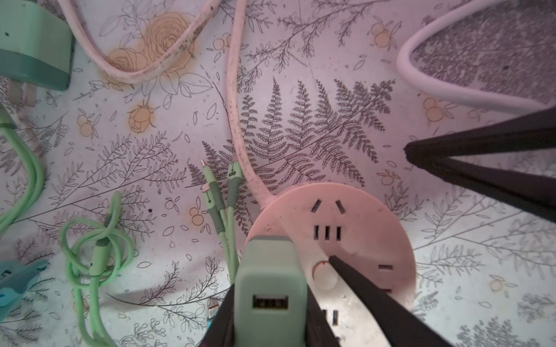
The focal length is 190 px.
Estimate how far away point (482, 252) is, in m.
0.133
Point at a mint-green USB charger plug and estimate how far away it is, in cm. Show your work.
Position in the image: (261, 301)
Endpoints: (234, 291), (307, 292)
Size in the image = sqrt((307 - 234)**2 + (292 - 291)**2) = 73 px
Physical size ~ 2.6 cm
Distance = focal length * physical size / size in the image = 190 * 2.6 / 73 = 6.8 cm
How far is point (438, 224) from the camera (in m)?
0.134
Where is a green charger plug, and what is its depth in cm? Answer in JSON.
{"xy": [43, 45], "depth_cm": 13.0}
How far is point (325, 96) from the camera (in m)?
0.135
